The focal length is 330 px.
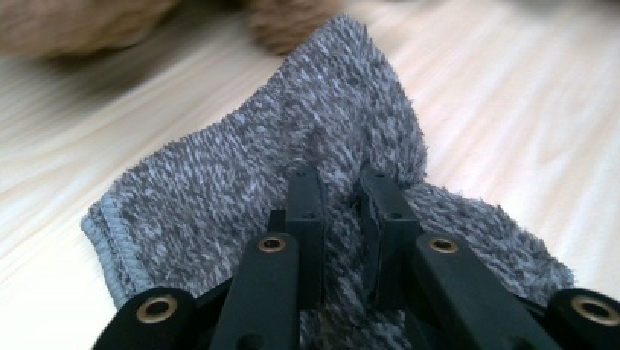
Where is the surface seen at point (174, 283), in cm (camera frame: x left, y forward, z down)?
(4.3, 10.3, 3.4)

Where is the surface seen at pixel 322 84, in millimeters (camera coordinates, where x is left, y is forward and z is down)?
(-5, 127, -35)

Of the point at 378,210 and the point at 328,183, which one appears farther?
the point at 328,183

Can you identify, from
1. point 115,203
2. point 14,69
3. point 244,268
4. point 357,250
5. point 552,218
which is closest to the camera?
point 244,268

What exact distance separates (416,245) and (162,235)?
86 millimetres

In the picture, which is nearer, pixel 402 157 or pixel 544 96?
pixel 402 157

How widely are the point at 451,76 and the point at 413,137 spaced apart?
0.10 meters

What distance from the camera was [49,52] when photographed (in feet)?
0.56

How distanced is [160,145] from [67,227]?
55mm

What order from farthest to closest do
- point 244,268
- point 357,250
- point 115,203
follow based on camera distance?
point 115,203, point 357,250, point 244,268

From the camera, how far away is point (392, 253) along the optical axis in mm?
78

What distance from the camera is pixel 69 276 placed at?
133mm

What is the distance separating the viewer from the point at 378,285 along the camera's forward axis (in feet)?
0.26

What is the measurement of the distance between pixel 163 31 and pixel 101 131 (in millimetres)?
89

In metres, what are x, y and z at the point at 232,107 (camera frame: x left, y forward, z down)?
(0.044, 0.187, -0.038)

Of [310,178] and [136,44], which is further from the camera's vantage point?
[136,44]

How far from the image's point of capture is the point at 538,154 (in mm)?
177

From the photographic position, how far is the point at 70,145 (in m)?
0.17

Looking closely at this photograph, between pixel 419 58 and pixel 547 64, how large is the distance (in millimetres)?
86

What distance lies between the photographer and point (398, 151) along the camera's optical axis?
122 mm

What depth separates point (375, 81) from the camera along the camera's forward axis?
0.13 metres

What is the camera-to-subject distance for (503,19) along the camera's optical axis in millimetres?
246

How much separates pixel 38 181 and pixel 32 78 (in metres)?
0.08
